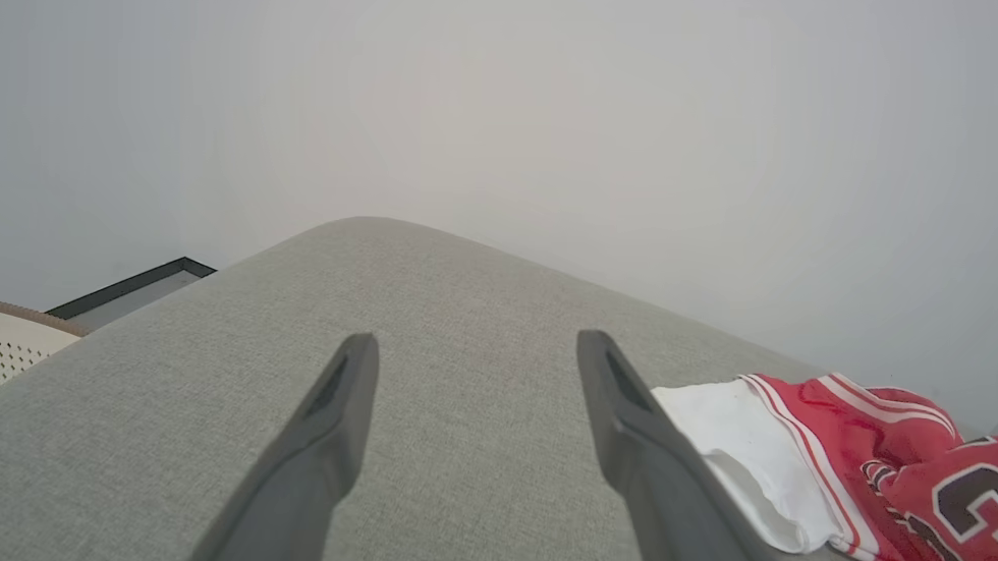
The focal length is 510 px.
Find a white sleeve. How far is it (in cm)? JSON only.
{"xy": [741, 438], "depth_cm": 32.0}
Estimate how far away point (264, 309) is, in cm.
36.1
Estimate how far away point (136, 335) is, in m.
0.32
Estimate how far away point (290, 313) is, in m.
0.36
